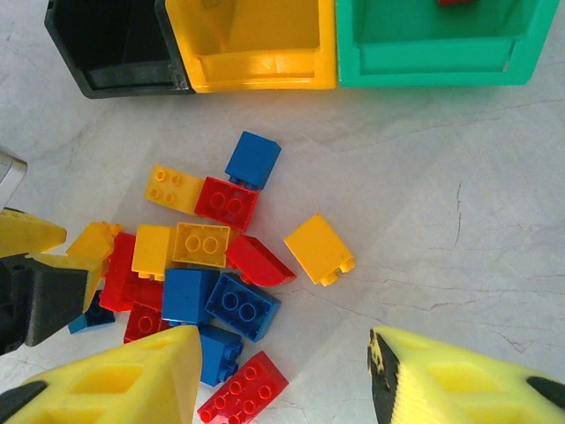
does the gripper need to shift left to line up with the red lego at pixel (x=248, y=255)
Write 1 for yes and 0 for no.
1
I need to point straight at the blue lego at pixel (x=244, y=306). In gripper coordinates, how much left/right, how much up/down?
left by 2.8 cm; down by 10.4 cm
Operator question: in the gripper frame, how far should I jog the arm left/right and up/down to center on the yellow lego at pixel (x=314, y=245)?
right by 2.3 cm; down by 5.2 cm
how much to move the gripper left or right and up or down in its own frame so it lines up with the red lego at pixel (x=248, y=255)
left by 2.4 cm; down by 6.6 cm
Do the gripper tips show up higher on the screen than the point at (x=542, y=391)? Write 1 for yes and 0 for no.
1
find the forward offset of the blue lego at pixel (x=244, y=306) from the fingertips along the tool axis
13.2 cm
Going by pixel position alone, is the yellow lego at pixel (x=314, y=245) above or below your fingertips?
above
